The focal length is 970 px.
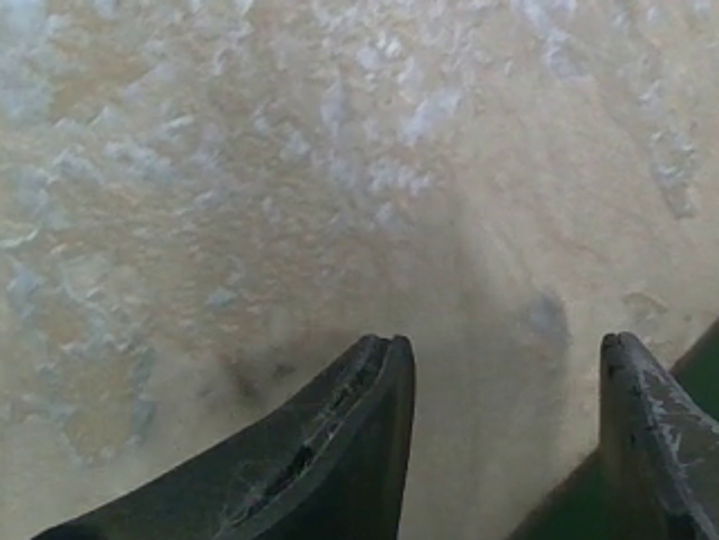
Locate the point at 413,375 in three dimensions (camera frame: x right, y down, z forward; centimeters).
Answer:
(0.9, 1.6, 15.1)

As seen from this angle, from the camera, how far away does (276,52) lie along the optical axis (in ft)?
0.476

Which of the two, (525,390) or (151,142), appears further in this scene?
(525,390)

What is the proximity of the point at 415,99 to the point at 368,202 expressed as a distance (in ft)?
0.059

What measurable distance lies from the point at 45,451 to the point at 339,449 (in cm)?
6.5

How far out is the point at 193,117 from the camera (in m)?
0.144

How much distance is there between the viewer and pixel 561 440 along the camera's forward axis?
17.8 centimetres

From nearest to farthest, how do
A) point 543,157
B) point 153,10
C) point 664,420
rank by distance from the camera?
point 664,420 < point 153,10 < point 543,157

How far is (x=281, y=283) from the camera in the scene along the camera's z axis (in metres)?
0.154

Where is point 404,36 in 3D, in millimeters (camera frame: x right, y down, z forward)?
(7, -36, 150)

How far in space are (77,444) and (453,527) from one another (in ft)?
0.213

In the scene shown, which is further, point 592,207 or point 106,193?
point 592,207

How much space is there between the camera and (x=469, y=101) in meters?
0.157

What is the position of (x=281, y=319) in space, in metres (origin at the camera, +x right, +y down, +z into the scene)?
(-0.011, 0.007, 0.156)

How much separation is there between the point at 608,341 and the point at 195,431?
0.064 meters

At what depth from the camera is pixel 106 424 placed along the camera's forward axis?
0.496ft

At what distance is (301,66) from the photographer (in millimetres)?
147

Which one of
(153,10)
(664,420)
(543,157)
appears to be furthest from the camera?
(543,157)

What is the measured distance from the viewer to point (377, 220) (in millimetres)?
157

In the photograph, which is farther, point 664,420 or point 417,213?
point 417,213

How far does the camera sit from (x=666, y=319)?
180 mm

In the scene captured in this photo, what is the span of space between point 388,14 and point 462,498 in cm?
8.5

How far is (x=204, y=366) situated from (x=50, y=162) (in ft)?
0.121
